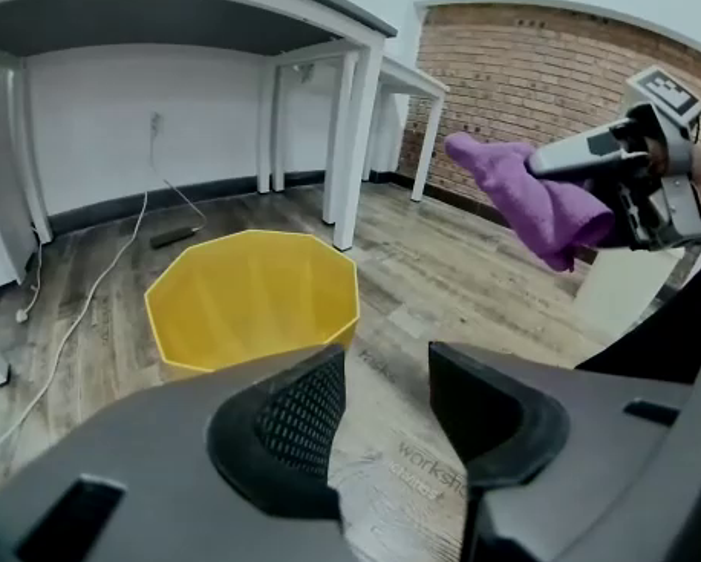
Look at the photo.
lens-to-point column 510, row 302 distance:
68.0cm.
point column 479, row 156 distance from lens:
15.2cm.
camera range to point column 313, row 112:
112.1cm.
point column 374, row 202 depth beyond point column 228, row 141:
34.3cm.
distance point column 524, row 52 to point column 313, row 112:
133.0cm.
